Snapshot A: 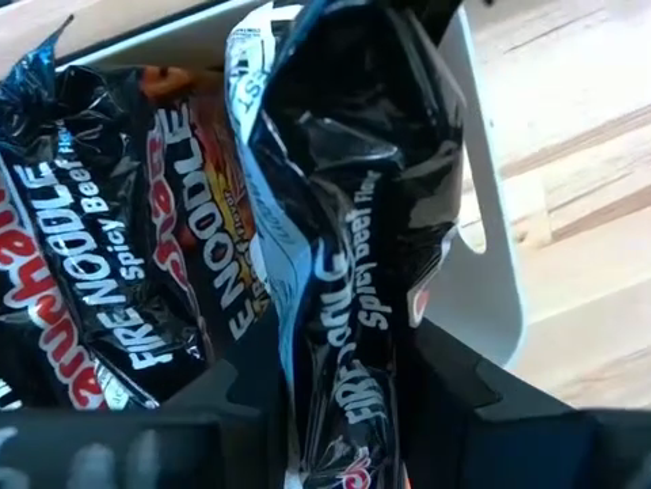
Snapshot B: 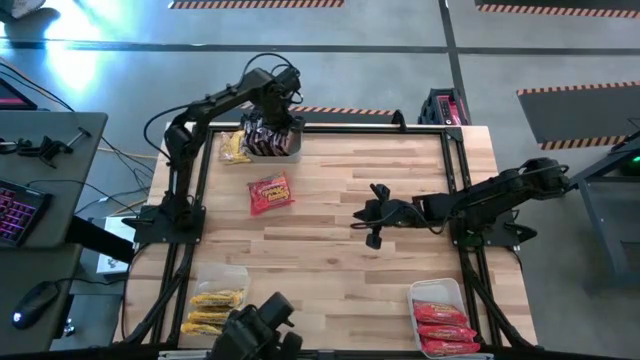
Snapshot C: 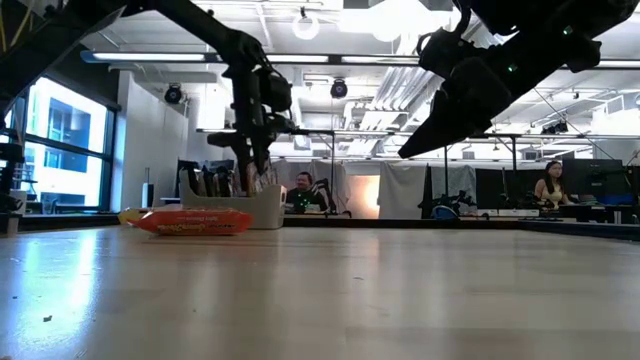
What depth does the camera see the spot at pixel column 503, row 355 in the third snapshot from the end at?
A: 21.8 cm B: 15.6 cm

B

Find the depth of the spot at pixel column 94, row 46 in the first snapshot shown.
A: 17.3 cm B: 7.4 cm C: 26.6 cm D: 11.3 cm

A

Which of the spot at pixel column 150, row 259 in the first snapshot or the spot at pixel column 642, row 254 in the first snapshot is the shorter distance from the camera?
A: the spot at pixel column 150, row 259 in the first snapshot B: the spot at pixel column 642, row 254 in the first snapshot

A

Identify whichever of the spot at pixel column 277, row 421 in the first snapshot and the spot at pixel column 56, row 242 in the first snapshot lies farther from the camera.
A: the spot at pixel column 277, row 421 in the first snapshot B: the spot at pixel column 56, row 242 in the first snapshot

B

